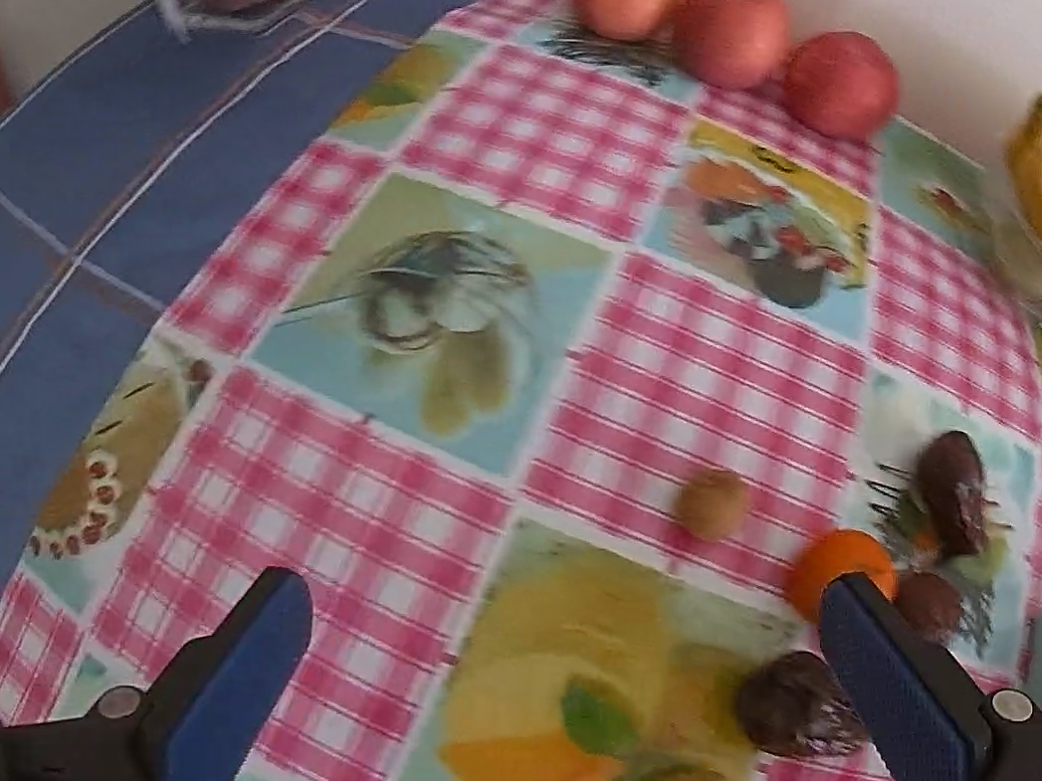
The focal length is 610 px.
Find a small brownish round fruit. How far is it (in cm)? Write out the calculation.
Pixel: (712, 502)
Edges: (688, 532), (739, 476)
Size in the image = √((739 - 688)² + (532 - 476)²) = 76 px
True size ≈ 2.6 cm
Depth = focal length · true size / size in the image = 610 · 2.6 / 76 = 20.9 cm
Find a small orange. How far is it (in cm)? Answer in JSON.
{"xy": [839, 552], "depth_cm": 19.2}
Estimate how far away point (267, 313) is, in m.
0.231
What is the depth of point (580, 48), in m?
0.340
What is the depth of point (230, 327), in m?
0.226
